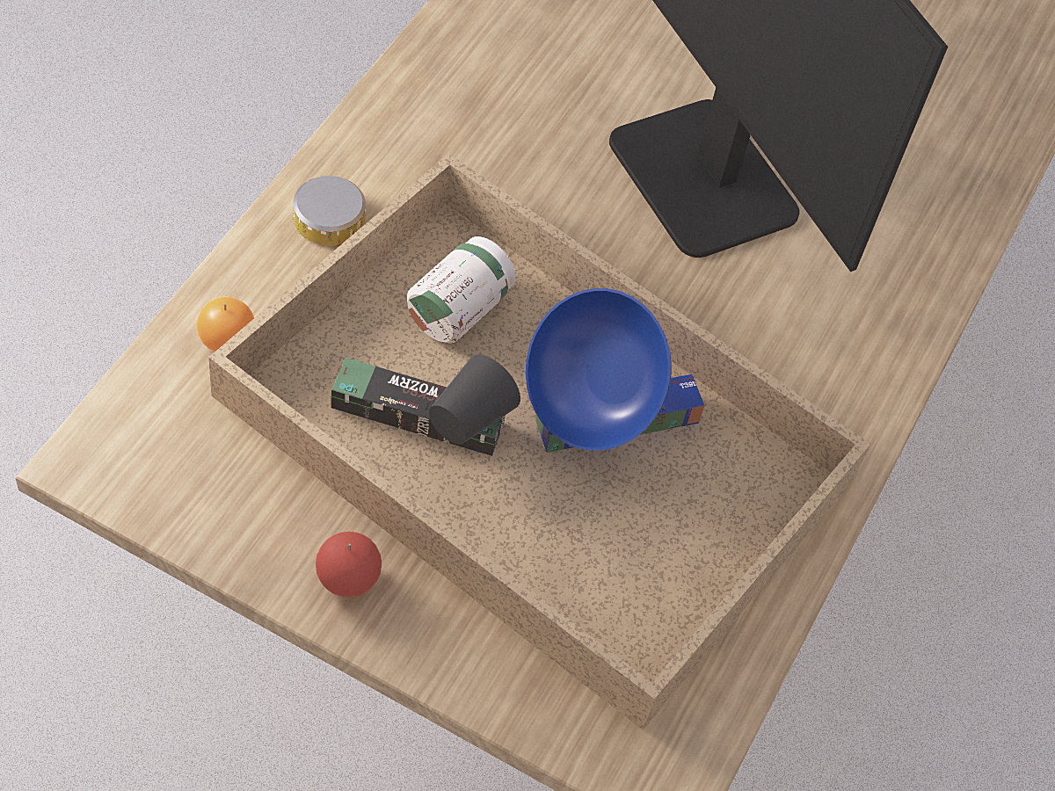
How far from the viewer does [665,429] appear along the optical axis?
204.4 centimetres

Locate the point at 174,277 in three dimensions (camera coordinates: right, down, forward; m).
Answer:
(-0.576, -0.193, 2.970)

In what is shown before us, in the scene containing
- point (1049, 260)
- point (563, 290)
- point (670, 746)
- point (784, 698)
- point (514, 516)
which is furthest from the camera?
point (1049, 260)

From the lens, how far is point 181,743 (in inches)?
99.44

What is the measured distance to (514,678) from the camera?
6.099 feet

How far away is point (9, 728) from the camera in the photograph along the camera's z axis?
251.3 cm

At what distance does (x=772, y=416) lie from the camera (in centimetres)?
204.0

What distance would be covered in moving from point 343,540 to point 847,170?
664 millimetres

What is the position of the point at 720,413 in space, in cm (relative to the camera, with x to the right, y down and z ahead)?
(21.9, 2.0, 206.6)

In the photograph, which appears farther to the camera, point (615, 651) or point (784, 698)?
point (784, 698)

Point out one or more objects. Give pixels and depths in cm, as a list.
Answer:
- monitor (801, 110): 199.1 cm
- cup (474, 400): 191.6 cm

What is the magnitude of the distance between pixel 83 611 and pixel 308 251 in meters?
0.782

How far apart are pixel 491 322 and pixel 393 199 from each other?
213mm

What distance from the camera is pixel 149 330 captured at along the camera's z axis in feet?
6.732

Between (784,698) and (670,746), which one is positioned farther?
(784,698)

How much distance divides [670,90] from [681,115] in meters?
0.053

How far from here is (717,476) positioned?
201.8 cm

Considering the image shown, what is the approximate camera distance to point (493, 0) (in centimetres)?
240.2
